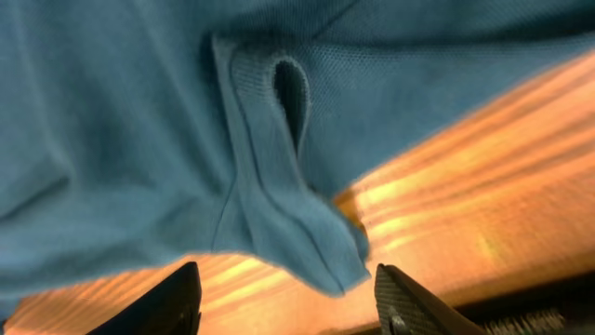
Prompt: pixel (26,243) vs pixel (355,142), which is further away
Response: Pixel (26,243), I'd say.

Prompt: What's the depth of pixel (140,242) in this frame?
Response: Approximately 197mm.

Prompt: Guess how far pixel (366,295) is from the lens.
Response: 214mm or so.

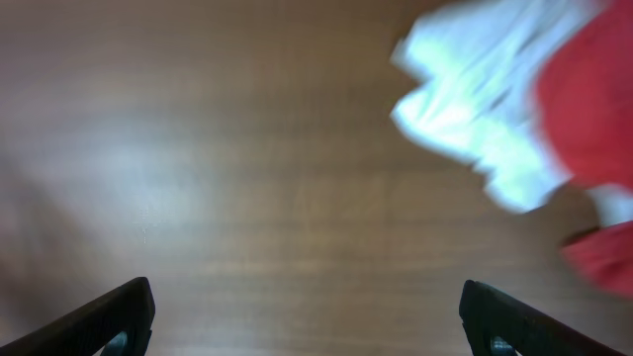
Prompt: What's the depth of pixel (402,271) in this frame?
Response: Approximately 335mm.

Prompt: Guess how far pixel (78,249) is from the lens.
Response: 386mm or so.

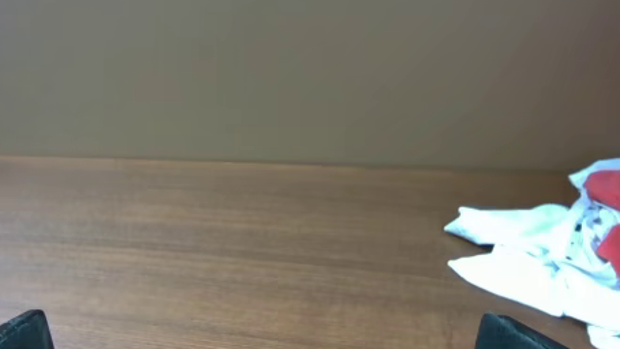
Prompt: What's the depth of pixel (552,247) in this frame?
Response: Approximately 424mm.

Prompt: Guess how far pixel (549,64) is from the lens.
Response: 549mm or so.

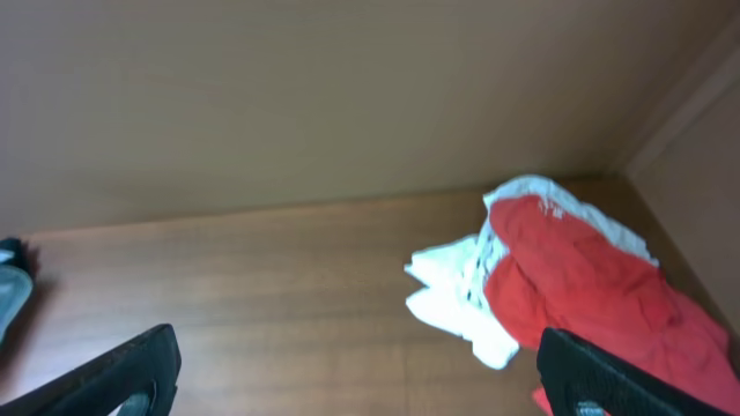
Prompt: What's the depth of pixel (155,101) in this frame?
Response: Approximately 516mm.

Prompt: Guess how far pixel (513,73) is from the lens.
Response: 525mm or so.

